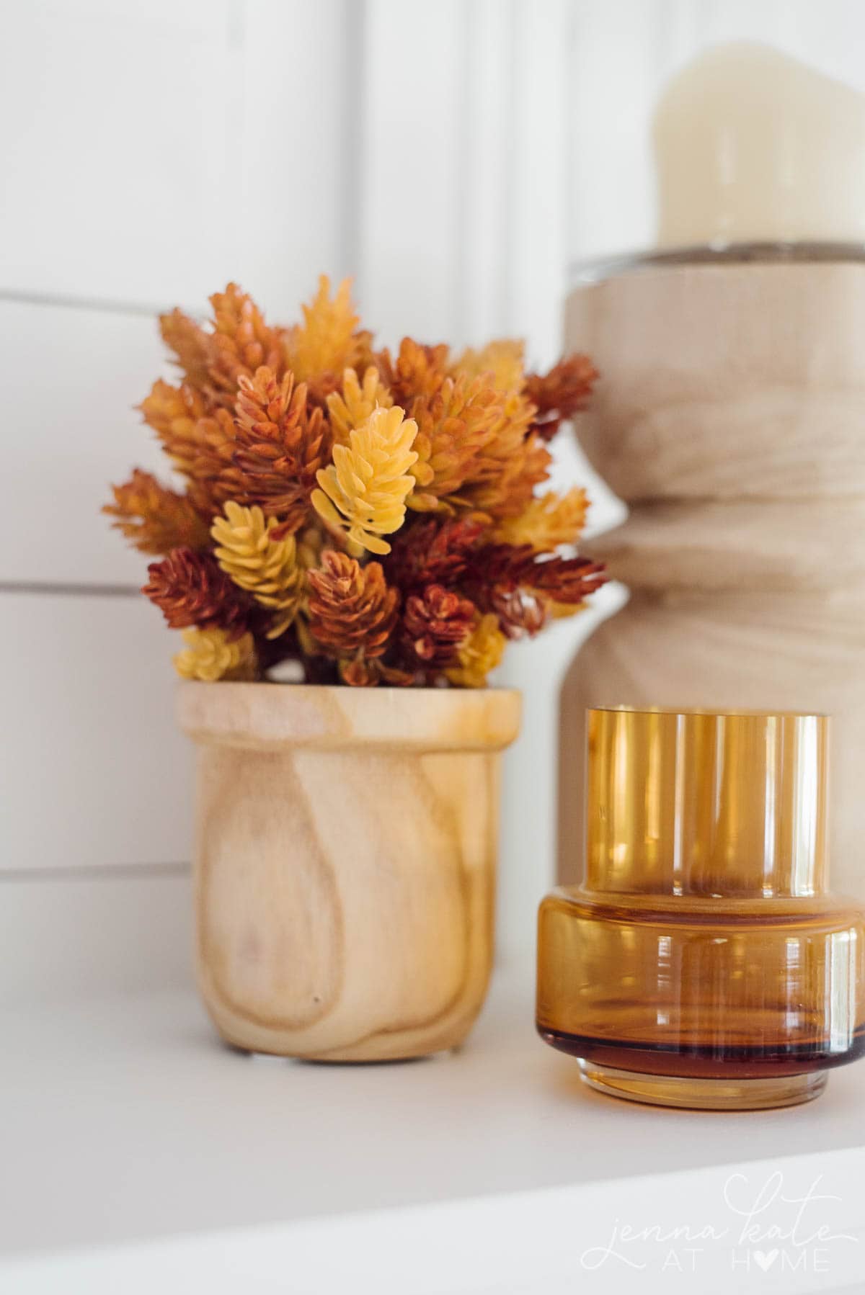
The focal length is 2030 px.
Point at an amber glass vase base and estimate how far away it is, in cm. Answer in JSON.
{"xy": [703, 1088], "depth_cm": 51.9}
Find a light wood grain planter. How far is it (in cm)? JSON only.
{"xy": [345, 864], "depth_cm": 56.4}
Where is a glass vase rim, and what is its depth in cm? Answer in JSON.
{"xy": [711, 712], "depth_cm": 53.4}
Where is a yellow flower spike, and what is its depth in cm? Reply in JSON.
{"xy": [370, 480], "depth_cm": 51.3}
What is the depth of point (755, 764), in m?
0.522
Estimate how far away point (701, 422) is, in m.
0.633
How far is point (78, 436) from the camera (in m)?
0.670
